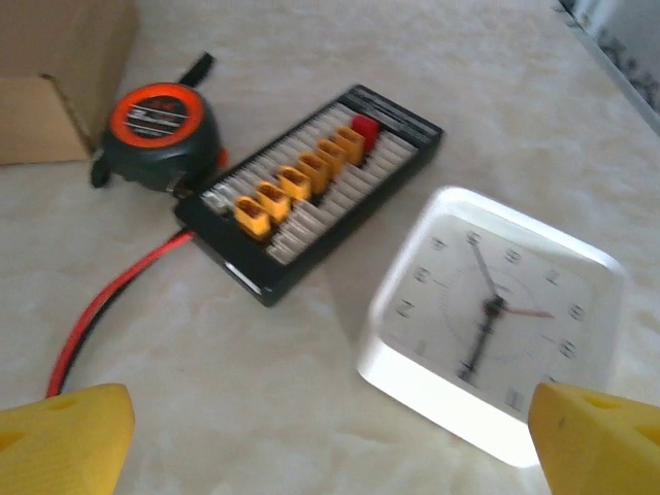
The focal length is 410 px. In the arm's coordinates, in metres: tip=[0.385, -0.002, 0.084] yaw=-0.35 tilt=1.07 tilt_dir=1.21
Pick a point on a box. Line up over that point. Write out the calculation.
Box: pixel (65, 48)
Spot straight below the gripper: (328, 458)
Offset right in the image ~ -0.137 m
Offset up in the image ~ 0.182 m
Image right, in the arm's axes = (cos(yaw), sin(yaw)) = (cos(-0.35), sin(-0.35)) = (0.939, -0.343)
Image up, in the arm's axes = (-sin(yaw), cos(yaw)) = (0.343, 0.939)
Move = offset right * image right + offset up * image up = -0.137 * (0.939, -0.343) + 0.182 * (0.343, 0.939) = (-0.066, 0.218) m
Target = tip + move = (0.385, -0.002) + (-0.066, 0.218) = (0.319, 0.216) m
Length of the move = sqrt((-0.066)**2 + 0.218**2) = 0.228 m
Lined up before the move (within 0.02 m)? 0.228 >= 0.02, so no
